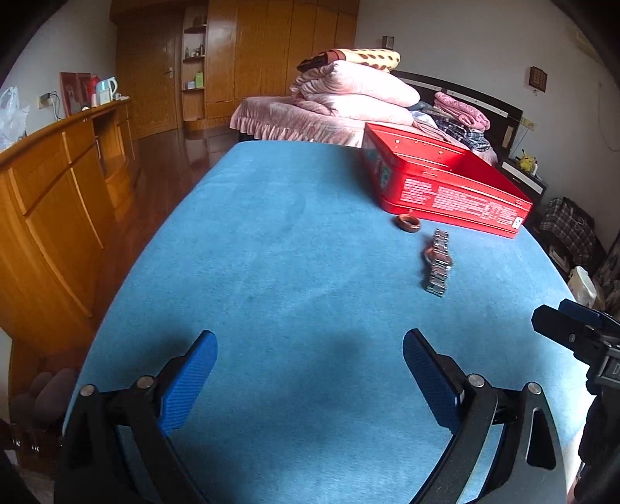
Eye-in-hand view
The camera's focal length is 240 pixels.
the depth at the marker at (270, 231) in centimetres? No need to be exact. marker not visible
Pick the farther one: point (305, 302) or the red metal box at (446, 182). red metal box at (446, 182)
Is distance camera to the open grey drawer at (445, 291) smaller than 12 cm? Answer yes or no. no open grey drawer in view
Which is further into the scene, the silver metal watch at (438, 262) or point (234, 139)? point (234, 139)
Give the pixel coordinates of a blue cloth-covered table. (271, 271)
